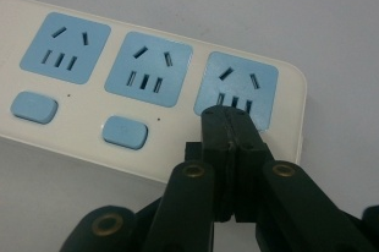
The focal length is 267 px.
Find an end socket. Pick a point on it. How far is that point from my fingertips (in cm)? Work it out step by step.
Where the fingertips would meet: pixel (219, 129), depth ≈ 11.2 cm
End socket: pixel (236, 83), depth ≈ 12.3 cm
Ahead = object depth - fingertip depth = 12.3 - 11.2 = 1.1 cm
Right of the fingertips ≈ 0.9 cm
Down from the fingertips ≈ -2.0 cm
Straight-line distance = √(ahead² + right² + down²) = √(1.1² + 0.9² + (-2.0)²) = 2.5 cm
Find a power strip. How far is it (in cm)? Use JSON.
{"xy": [92, 114], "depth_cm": 11.6}
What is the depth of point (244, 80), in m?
0.12
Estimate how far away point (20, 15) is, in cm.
13.2
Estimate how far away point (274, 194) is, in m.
0.06
